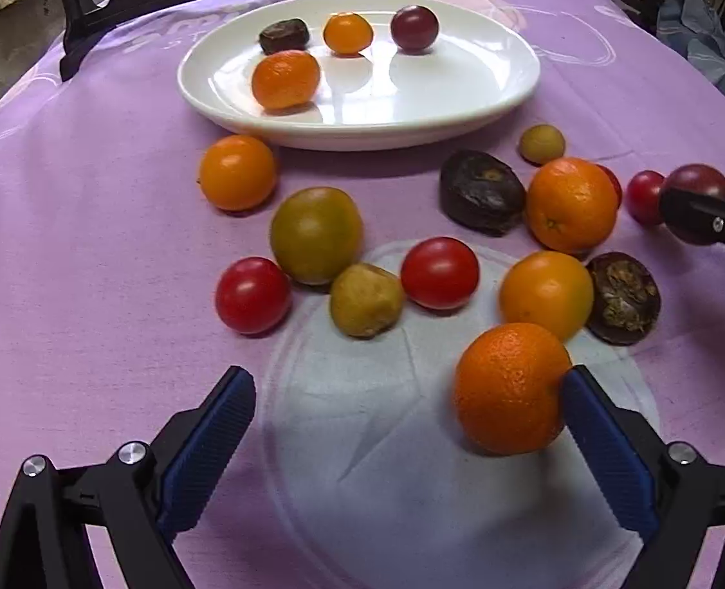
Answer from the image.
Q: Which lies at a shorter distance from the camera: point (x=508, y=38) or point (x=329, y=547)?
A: I'd say point (x=329, y=547).
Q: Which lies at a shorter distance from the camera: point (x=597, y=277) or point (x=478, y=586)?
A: I'd say point (x=478, y=586).
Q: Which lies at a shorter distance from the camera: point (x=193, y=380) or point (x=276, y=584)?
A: I'd say point (x=276, y=584).
